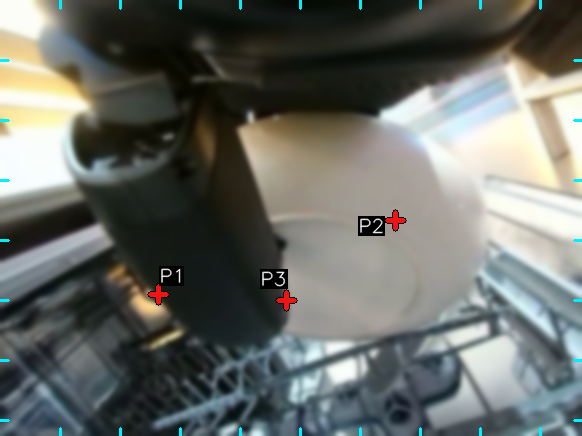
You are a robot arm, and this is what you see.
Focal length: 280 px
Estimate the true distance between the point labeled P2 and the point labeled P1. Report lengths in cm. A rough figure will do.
8 cm
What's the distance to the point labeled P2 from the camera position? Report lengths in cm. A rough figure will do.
10 cm
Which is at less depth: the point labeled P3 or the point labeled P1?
The point labeled P1
